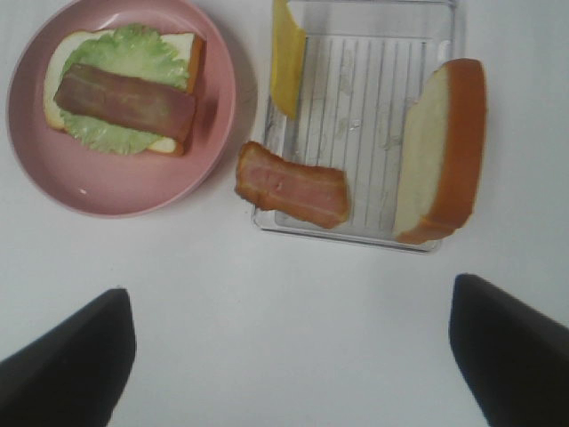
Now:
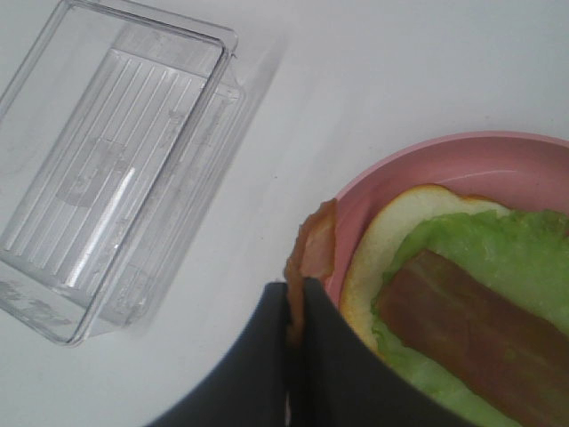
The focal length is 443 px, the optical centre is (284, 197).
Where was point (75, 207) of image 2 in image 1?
out of view
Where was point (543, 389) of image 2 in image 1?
[137, 108]
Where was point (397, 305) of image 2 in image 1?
[64, 96]
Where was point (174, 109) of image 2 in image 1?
out of view
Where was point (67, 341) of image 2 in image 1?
out of view
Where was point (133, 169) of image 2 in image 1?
out of view
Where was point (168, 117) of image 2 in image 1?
out of view
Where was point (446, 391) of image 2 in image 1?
[99, 130]
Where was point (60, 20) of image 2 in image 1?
out of view
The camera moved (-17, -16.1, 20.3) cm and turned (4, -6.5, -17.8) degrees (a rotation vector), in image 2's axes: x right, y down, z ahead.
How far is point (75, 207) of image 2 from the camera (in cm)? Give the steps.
In image 1: out of view, so can't triangulate
Estimated depth: about 30.5 cm
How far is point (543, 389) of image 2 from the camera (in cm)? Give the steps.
In image 1: (137, 108)
Lens distortion: small
Without the rotation = (137, 108) rotated by (-4, 6.5, 17.8) degrees = (220, 110)
Parallax in x = 220 - 543 = -323 px
Pixels from centre = 220 - 284 = -64 px
Depth = (focal length * move right - pixels from centre * move ahead) / parallax = (443 * (-17) - (-64) * 20.3) / (-323) = (-7531 - (-1299.2)) / (-323) = -6231.8 / (-323) = 19.3 cm
